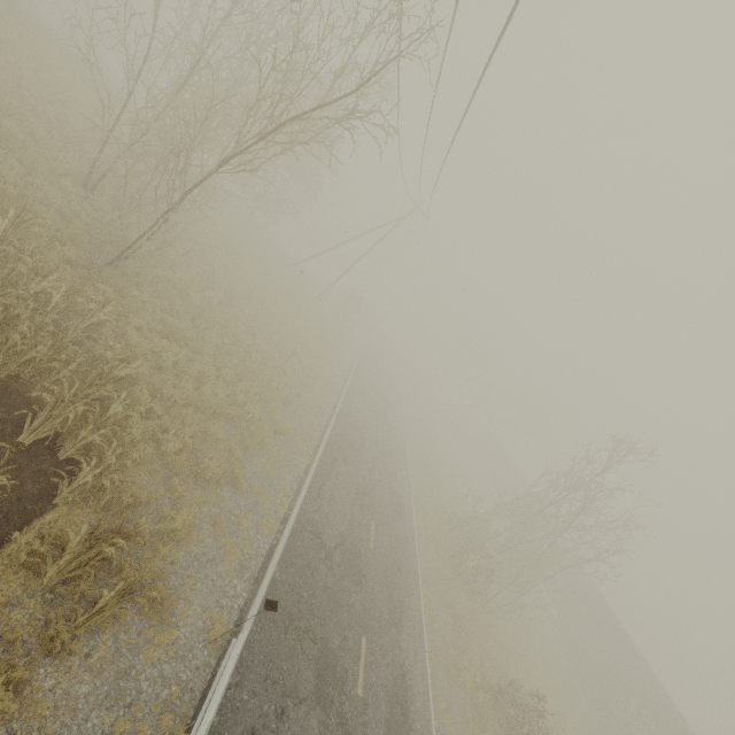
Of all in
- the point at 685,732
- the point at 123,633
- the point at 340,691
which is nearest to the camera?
the point at 123,633

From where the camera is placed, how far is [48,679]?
197 inches

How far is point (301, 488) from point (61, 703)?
802 centimetres

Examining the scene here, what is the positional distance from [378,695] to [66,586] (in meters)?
8.15

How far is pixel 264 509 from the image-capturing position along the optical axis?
10.7 m

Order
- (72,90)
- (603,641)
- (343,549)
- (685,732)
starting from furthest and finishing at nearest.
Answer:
(603,641) > (685,732) > (72,90) > (343,549)

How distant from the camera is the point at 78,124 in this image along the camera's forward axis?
14977 mm

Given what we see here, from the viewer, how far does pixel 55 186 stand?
37.1 ft

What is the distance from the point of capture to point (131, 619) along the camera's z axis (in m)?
6.23

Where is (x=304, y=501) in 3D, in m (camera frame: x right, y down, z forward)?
(-2.11, 4.51, 12.40)

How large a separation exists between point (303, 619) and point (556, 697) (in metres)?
23.2

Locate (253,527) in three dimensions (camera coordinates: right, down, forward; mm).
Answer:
(-3078, 4315, 9898)

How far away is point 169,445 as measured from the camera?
8789mm

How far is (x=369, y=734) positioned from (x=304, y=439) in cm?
926

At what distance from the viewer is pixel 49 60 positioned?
16.1 metres

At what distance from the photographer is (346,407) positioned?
72.3 ft

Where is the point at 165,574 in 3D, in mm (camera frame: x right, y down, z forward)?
(-3676, 3781, 6703)

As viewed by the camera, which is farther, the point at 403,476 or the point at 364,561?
the point at 403,476

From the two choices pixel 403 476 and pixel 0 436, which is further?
pixel 403 476

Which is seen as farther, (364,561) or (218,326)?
(218,326)

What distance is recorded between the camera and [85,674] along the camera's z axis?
210 inches
